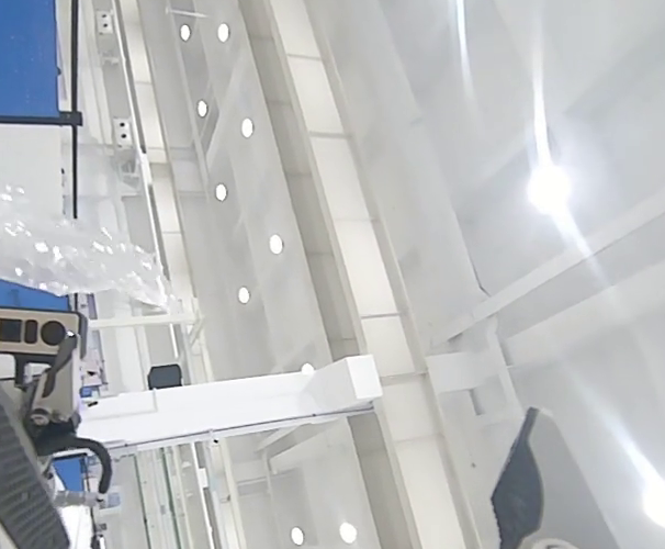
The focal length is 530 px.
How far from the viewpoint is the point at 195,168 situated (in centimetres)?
756.1

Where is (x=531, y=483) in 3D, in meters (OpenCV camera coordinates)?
(0.037, 0.039, 0.096)

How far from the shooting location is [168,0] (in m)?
8.008

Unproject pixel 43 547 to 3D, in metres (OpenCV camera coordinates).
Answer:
(-0.055, 0.051, 0.086)

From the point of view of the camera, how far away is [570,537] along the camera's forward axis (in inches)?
3.34

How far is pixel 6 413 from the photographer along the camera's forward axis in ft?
0.310

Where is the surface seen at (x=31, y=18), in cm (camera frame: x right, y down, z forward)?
(-128.5, -110.1, 229.9)

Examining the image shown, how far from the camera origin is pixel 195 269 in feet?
23.169

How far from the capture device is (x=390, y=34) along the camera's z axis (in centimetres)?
596.8

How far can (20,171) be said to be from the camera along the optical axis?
9.851 feet

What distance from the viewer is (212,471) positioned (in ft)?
21.534

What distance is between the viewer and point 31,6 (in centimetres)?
225.7
